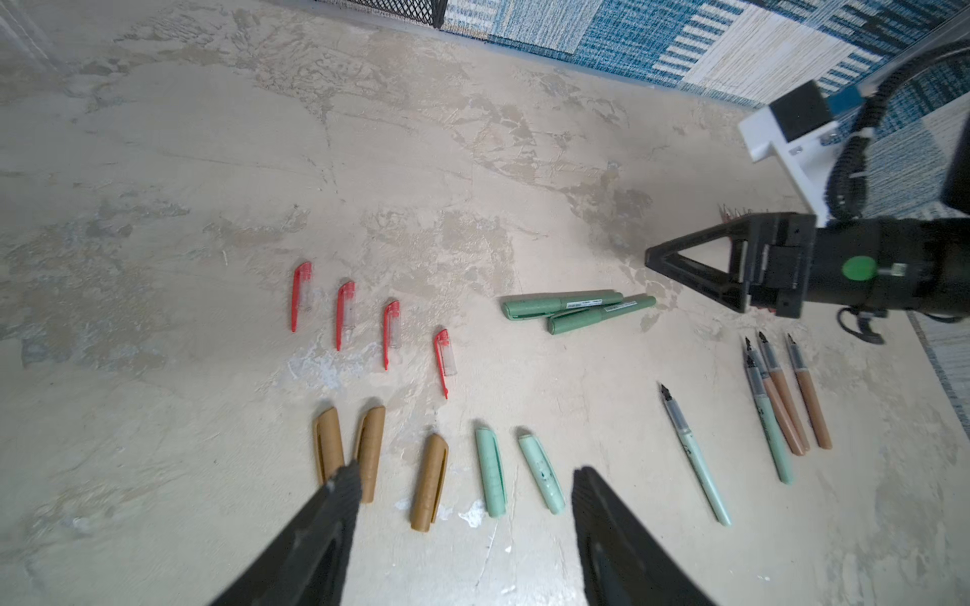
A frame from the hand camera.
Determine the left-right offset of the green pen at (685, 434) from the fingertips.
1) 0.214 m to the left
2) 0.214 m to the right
2)
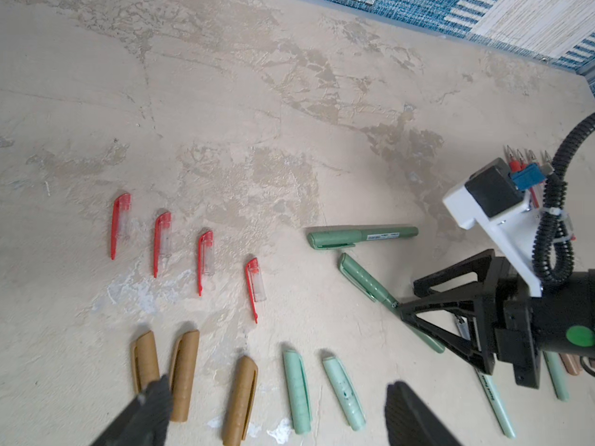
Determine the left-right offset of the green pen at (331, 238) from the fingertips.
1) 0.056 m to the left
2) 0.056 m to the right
2)
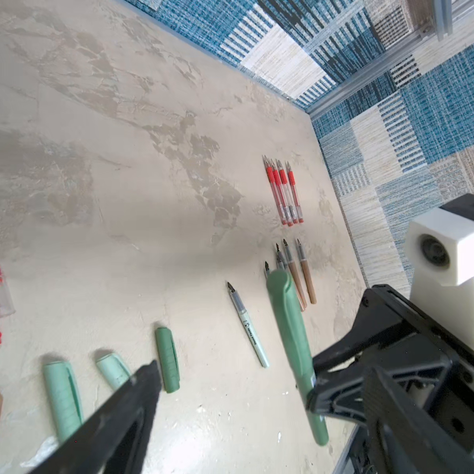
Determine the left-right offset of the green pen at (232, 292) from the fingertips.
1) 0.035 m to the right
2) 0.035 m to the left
2)
